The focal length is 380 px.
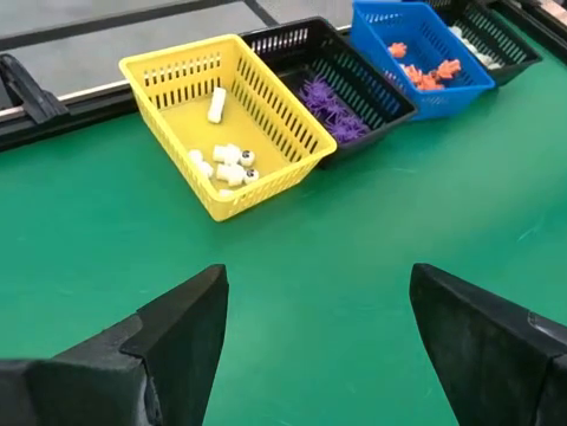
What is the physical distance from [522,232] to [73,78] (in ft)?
4.919

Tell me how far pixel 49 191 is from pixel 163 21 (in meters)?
1.659

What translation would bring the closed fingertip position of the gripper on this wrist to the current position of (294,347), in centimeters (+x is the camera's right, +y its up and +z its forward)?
(-0.2, -7.3, 15.6)

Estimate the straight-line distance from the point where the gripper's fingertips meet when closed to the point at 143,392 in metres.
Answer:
0.061

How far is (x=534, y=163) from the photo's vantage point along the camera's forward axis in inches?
17.62

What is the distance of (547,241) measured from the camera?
383mm

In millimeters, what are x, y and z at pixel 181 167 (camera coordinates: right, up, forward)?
(-81, 36, 302)

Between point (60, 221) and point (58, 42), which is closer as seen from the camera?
point (60, 221)

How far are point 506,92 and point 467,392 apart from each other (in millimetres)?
548

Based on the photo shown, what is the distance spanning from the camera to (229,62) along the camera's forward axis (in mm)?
351

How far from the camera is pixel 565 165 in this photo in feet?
1.514

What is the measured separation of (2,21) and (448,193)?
5.840ft

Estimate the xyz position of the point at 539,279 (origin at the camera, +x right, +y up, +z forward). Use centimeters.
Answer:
(23.9, -6.3, 35.4)

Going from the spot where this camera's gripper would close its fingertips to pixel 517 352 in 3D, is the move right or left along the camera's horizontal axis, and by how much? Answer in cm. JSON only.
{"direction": "right", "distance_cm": 2.9}

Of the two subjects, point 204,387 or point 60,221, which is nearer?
point 204,387

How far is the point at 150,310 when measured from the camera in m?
0.075

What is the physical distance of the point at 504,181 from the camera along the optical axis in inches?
16.43

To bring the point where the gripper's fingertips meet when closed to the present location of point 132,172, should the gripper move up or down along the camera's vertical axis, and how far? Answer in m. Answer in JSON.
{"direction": "up", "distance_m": 0.053}

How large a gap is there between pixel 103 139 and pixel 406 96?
273 mm

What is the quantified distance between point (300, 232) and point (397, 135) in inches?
6.89

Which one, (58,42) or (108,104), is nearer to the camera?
(108,104)

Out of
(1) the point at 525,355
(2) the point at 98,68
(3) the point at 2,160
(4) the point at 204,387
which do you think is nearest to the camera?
(1) the point at 525,355

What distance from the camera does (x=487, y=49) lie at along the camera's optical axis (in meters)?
0.515

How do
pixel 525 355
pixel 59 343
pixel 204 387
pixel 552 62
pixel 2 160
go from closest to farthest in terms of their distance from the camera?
pixel 525 355 < pixel 204 387 < pixel 59 343 < pixel 2 160 < pixel 552 62

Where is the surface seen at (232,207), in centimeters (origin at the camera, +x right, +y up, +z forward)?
(-3.9, 0.4, 28.8)

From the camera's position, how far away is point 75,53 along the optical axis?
1.446 meters

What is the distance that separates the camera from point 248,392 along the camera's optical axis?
24.2cm
